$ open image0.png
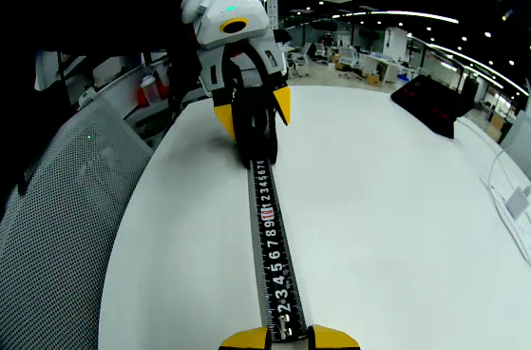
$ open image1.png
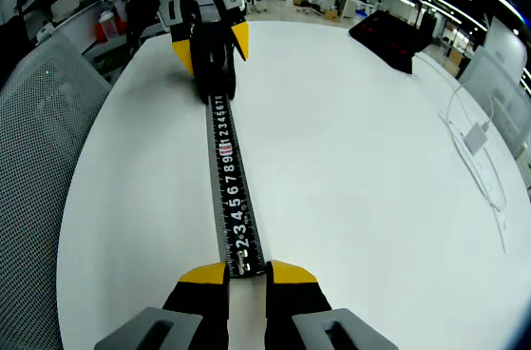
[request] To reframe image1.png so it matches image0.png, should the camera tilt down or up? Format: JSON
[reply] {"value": "up"}
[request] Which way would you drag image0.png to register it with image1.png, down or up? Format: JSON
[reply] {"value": "up"}
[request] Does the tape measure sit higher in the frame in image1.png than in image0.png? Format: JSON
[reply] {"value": "yes"}
